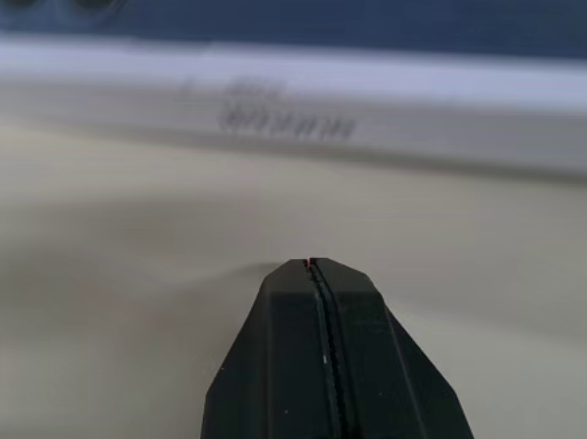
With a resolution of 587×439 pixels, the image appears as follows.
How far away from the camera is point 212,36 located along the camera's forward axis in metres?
0.091

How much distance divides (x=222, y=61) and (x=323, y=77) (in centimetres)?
1.7

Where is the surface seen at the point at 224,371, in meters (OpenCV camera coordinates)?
(-0.009, 0.020, 0.069)

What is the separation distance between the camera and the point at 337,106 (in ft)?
0.287

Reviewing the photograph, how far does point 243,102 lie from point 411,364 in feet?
0.164

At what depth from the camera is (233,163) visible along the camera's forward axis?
0.350 feet

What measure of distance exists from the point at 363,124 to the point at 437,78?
0.014 m

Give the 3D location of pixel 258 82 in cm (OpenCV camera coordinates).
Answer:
(-0.6, -2.3, 8.8)

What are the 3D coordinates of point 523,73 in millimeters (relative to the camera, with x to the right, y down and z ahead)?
(35, -22, 83)

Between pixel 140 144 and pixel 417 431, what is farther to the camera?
pixel 140 144

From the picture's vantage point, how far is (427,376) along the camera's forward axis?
0.068 metres

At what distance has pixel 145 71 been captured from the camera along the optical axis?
3.61 inches

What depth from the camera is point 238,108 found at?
3.61 inches

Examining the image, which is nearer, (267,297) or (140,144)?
(267,297)

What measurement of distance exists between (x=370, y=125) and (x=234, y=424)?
0.053m

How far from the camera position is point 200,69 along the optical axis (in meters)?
0.090

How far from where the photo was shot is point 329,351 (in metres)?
0.067

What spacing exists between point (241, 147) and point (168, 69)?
2.1 cm

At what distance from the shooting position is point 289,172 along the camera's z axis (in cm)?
10.6

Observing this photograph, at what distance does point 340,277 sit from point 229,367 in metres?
0.023
